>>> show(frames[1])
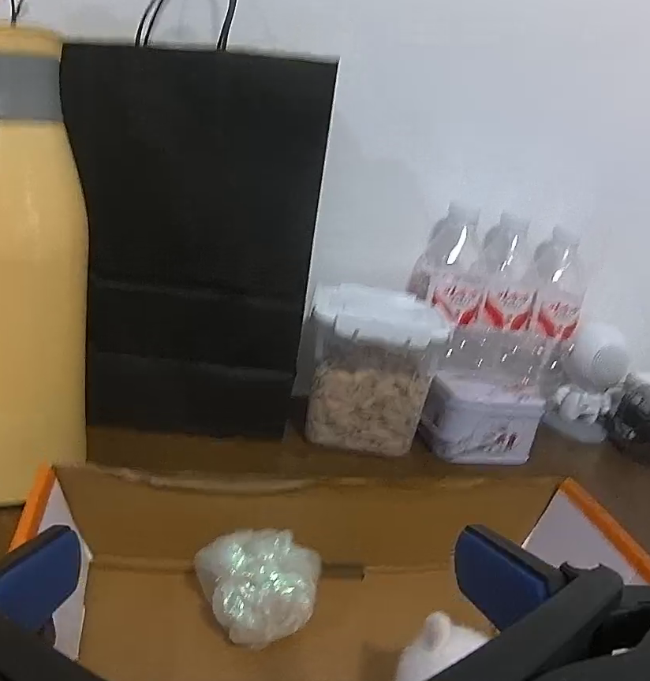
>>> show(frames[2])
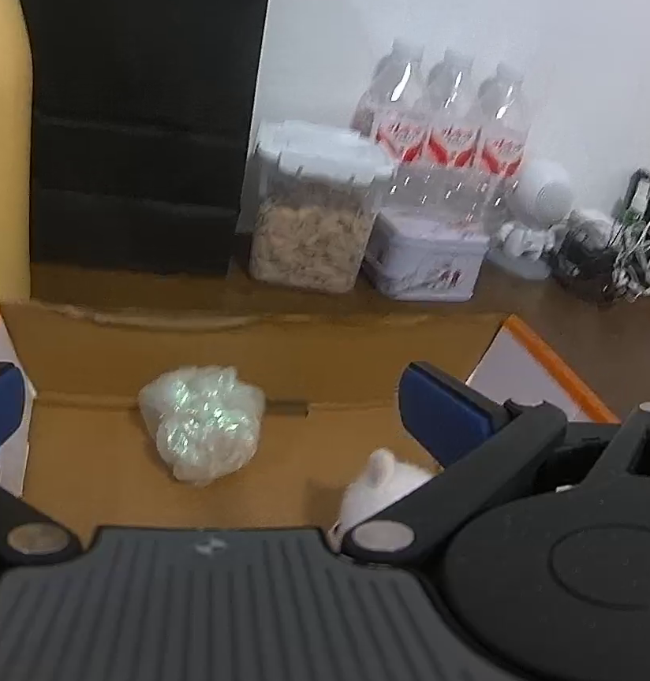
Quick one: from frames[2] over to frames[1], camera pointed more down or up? Up.
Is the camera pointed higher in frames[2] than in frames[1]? No.
